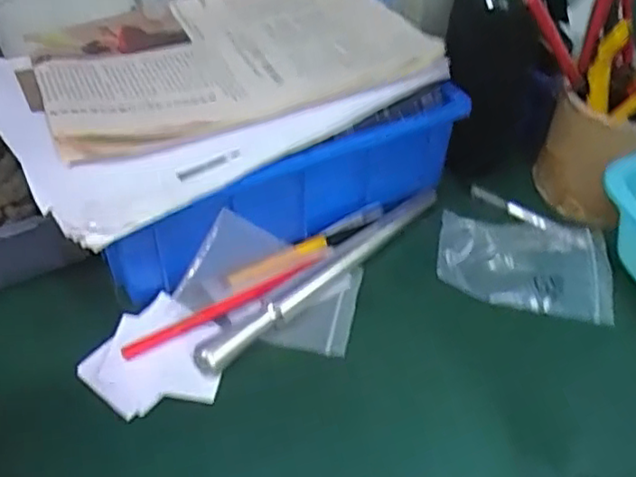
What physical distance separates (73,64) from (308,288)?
0.912ft

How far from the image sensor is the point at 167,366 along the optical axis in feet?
1.324

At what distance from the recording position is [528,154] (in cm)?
58.3

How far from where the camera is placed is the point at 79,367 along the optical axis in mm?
404

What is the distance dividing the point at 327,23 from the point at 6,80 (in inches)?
11.03

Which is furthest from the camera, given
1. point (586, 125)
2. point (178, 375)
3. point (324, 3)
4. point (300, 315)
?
point (324, 3)

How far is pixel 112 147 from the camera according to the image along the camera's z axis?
1.385ft

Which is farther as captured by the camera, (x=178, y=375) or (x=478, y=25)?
(x=478, y=25)

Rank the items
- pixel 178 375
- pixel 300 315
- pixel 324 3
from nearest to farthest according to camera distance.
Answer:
pixel 178 375 → pixel 300 315 → pixel 324 3

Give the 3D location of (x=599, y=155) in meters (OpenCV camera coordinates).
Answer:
(0.214, -0.063, 0.497)

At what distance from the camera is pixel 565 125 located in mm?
491

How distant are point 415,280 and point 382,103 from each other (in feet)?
0.421

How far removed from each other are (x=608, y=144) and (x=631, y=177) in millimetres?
55

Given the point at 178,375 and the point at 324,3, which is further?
the point at 324,3

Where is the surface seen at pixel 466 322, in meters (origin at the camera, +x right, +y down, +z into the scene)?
(0.102, 0.058, 0.447)

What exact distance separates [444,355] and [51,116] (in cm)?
31.3

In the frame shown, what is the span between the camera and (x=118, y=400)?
0.389 meters

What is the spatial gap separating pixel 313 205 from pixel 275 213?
0.105 ft

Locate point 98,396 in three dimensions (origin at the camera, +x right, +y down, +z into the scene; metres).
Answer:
(-0.136, 0.098, 0.397)

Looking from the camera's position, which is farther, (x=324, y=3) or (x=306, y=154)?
(x=324, y=3)

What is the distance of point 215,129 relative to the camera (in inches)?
17.45

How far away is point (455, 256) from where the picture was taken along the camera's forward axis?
475mm

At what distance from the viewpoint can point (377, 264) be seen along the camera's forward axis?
1.567ft
